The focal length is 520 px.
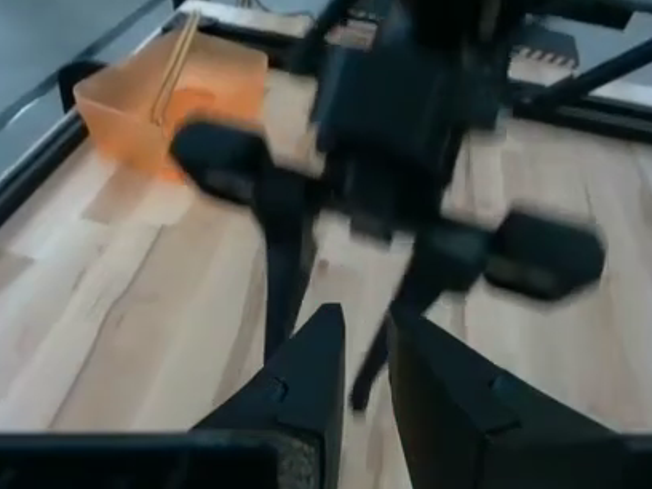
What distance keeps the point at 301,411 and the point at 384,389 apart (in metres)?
0.33

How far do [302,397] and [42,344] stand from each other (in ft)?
1.20

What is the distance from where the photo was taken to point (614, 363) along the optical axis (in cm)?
41.8

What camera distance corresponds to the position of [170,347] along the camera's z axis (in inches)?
14.90

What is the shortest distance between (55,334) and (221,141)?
0.24 metres

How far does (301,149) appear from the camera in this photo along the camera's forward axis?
57.1cm

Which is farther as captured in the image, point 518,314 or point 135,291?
point 518,314

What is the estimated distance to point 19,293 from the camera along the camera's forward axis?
394mm

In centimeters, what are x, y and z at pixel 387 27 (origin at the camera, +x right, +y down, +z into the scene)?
(2.8, -10.0, 23.7)

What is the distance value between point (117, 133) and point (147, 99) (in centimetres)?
8.9

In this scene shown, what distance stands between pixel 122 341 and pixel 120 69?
0.995ft

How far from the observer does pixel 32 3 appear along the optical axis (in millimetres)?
2610

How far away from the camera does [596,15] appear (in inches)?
35.84

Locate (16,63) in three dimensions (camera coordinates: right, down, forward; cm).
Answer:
(-135.0, -79.1, 220.5)

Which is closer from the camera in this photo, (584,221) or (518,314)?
(518,314)

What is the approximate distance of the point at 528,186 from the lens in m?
0.57

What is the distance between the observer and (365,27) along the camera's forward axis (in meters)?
0.77

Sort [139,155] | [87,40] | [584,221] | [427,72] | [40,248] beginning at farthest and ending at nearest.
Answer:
1. [87,40]
2. [584,221]
3. [139,155]
4. [40,248]
5. [427,72]

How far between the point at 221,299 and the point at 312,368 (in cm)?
35.1

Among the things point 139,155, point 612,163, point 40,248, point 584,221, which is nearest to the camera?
point 40,248

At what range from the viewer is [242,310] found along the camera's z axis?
410mm

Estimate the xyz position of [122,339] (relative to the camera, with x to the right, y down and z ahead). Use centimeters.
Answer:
(-15.0, 7.0, 37.8)

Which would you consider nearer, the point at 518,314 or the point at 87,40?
the point at 518,314
